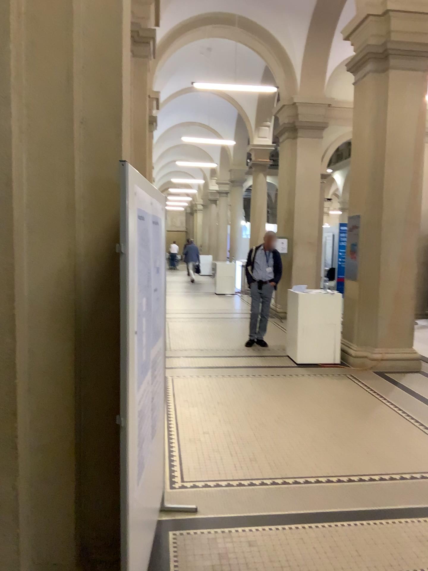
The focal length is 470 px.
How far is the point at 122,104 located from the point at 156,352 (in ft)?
3.94

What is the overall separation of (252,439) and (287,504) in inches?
38.4

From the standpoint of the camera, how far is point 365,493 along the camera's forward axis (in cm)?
318

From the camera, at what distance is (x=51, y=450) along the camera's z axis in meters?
1.93

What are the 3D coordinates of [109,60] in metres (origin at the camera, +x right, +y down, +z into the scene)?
(-0.45, -0.95, 2.01)

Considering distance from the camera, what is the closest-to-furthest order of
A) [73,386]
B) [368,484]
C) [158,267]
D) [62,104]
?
[62,104] → [73,386] → [158,267] → [368,484]

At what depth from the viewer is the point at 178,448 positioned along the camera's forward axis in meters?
3.79

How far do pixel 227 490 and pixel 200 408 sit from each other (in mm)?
1518

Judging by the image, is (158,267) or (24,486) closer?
(24,486)

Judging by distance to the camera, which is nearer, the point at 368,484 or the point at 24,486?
the point at 24,486

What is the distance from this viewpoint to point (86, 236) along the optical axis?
2.01 meters

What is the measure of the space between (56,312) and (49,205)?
42 cm

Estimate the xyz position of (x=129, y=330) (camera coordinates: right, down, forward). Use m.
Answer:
(-0.32, 0.17, 1.78)

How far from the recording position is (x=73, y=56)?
1.82 m

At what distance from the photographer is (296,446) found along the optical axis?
12.7 ft

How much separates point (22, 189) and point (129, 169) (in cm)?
41

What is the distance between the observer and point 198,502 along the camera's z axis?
304cm

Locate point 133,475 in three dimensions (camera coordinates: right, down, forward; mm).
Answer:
(-305, 718, 1782)

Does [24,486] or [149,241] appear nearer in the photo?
[24,486]

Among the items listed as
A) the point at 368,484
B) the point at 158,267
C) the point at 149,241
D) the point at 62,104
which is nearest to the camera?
the point at 62,104

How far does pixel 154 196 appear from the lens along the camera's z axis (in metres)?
2.16

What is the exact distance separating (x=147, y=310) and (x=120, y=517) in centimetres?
88

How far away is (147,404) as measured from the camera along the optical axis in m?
2.23
